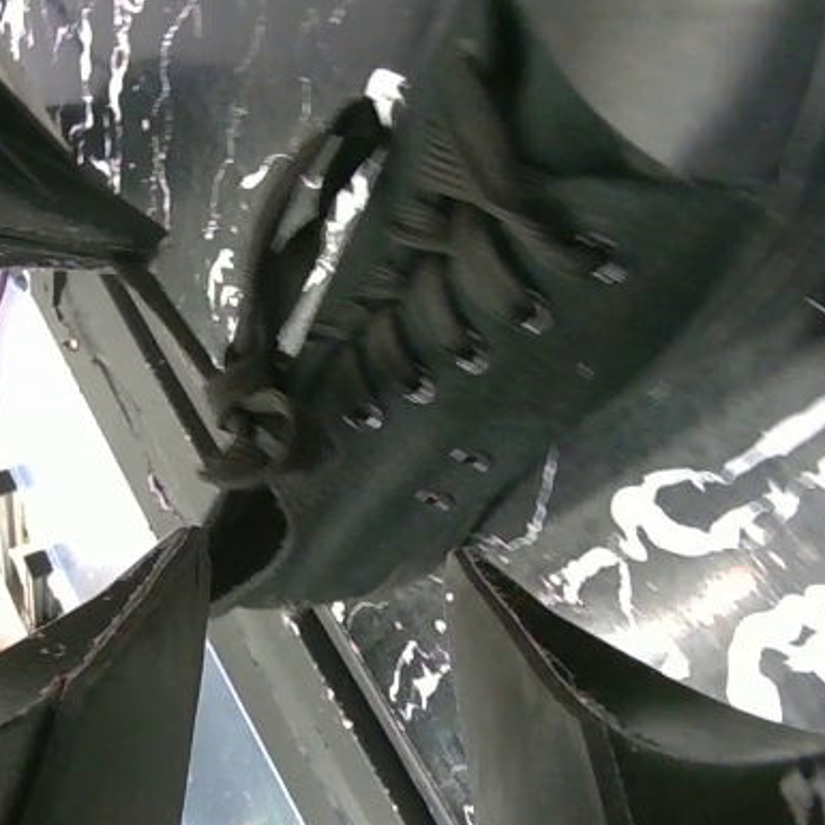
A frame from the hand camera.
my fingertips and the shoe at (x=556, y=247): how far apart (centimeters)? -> About 6.6 cm.
